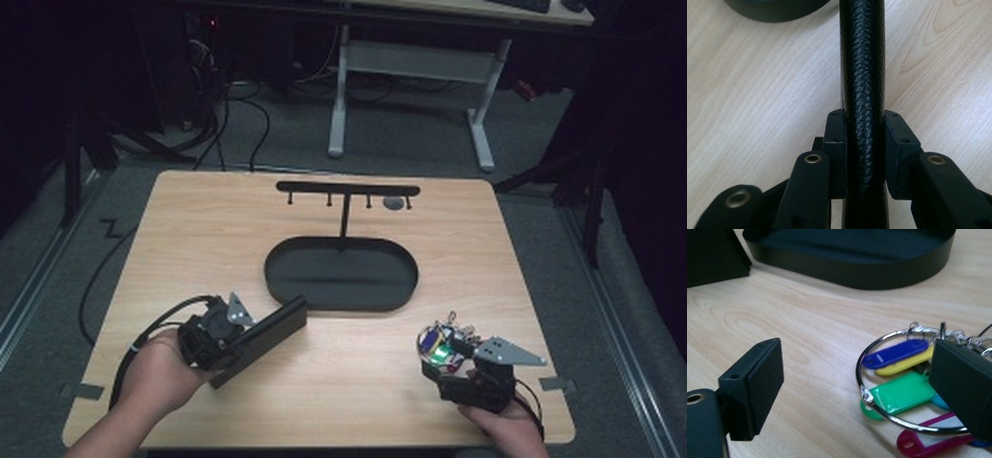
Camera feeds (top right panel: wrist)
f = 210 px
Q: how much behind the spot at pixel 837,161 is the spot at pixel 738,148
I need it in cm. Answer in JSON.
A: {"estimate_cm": 11}
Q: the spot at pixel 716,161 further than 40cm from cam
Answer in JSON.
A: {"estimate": false}
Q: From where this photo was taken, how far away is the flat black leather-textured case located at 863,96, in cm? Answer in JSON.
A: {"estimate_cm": 9}
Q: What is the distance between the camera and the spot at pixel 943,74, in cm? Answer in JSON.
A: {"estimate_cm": 17}
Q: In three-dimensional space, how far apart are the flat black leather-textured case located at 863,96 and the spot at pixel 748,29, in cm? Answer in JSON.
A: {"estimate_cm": 16}
